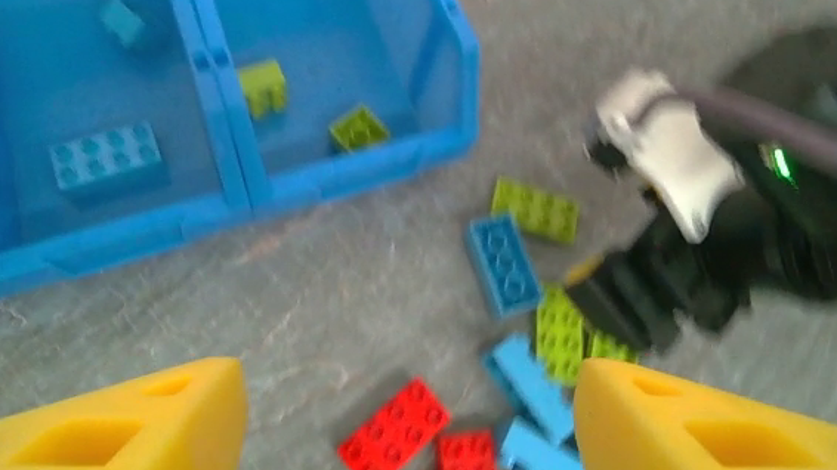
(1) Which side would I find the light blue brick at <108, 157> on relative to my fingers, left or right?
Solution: left
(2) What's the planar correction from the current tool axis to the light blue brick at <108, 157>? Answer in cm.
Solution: left: 20 centimeters, down: 9 centimeters
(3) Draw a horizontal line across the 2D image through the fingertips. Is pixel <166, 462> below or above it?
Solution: below
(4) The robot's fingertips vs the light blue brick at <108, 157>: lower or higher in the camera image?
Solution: lower
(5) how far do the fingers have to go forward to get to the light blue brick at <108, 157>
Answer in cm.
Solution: 27 centimeters
